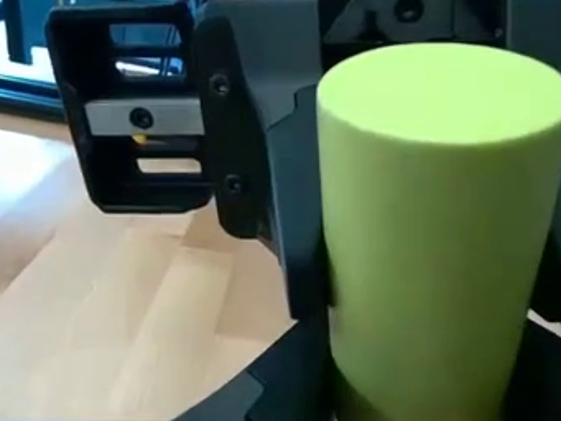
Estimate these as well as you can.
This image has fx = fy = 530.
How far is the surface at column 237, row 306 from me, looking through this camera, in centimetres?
38.2
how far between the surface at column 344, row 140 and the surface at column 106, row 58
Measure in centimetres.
10.7
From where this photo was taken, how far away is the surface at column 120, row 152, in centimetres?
15.3
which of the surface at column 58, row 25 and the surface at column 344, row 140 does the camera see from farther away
surface at column 58, row 25
